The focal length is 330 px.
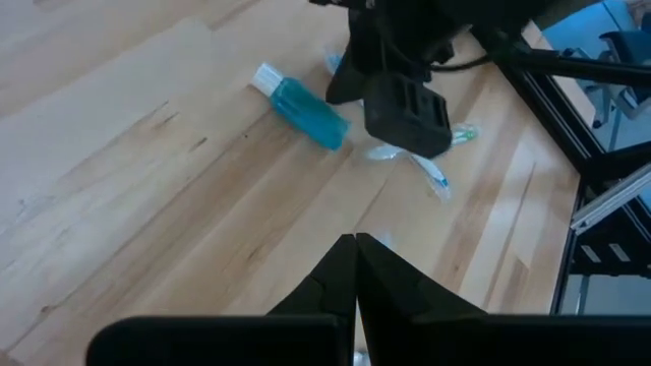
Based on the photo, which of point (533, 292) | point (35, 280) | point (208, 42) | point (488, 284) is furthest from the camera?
point (533, 292)

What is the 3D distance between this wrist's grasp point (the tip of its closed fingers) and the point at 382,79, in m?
0.110

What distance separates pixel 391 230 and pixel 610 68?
1.197 feet

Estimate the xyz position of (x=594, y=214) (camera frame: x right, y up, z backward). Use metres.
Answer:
(0.382, -0.040, -0.466)

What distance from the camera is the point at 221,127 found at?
0.253 metres

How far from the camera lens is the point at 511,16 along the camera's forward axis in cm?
17.5

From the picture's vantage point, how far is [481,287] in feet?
1.150

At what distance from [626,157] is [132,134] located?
2.032 ft

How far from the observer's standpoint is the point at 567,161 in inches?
20.24

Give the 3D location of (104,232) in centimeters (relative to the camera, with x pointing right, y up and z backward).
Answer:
(-13.7, -2.8, -20.0)

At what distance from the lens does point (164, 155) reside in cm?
22.8

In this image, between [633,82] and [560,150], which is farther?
[560,150]

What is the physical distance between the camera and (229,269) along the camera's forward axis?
23.0 cm

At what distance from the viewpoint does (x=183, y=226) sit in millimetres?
223

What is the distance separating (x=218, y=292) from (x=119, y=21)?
20.5 cm

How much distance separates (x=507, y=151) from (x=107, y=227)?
1.470 ft

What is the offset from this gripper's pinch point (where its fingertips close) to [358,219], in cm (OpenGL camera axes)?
(1.8, -1.0, -18.5)

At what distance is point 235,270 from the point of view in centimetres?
23.3

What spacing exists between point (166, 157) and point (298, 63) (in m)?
0.147

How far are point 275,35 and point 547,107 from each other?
0.421 meters

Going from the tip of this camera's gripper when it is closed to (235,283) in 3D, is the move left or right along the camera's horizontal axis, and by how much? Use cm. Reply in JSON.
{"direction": "left", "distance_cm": 7.5}

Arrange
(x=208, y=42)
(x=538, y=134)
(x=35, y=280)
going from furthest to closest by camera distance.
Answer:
(x=538, y=134)
(x=208, y=42)
(x=35, y=280)

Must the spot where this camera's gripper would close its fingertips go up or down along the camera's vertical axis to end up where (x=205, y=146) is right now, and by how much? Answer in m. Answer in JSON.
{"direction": "up", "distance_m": 0.048}

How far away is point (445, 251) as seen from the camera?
336 millimetres

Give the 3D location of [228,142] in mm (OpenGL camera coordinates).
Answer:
(-76, 33, -253)

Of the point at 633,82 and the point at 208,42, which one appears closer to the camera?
the point at 208,42

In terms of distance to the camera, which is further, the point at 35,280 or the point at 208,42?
the point at 208,42
